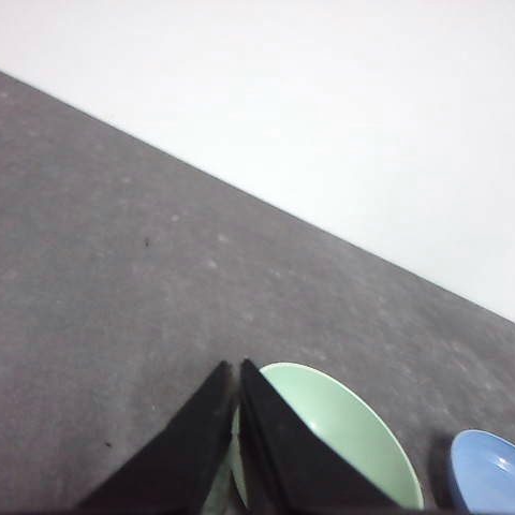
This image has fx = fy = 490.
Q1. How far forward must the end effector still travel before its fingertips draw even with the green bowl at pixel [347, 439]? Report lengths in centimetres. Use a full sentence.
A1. Looking down the gripper's axis, the fingertips are behind the green bowl at pixel [347, 439] by 18.9 centimetres.

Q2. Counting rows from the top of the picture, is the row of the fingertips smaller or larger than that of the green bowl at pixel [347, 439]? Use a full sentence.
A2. The row number is smaller for the fingertips.

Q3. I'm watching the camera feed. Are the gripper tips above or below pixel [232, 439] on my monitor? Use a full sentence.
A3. In the picture, the gripper tips are above pixel [232, 439].

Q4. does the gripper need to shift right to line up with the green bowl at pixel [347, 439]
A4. yes

